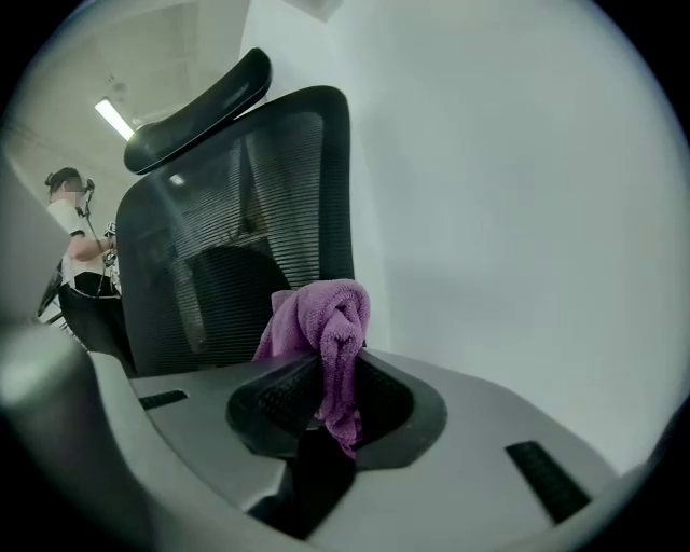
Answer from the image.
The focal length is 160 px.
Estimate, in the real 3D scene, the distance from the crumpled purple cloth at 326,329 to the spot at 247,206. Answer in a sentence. The spot at 247,206 lies at a distance from the crumpled purple cloth at 326,329 of about 20.0 cm.
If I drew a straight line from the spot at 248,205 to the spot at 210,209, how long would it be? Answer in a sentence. The distance separating the spot at 248,205 and the spot at 210,209 is roughly 7.5 cm.
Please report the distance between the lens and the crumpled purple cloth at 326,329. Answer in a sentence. The range from the camera to the crumpled purple cloth at 326,329 is 9.4 cm.
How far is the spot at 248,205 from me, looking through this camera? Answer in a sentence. The spot at 248,205 lies at roughly 19.6 cm from the camera.
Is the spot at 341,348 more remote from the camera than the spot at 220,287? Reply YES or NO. NO
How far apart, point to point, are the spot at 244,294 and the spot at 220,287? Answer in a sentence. The distance from the spot at 244,294 to the spot at 220,287 is 3.8 cm.
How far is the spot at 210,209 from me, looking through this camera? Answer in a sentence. The range from the camera to the spot at 210,209 is 20.2 cm.
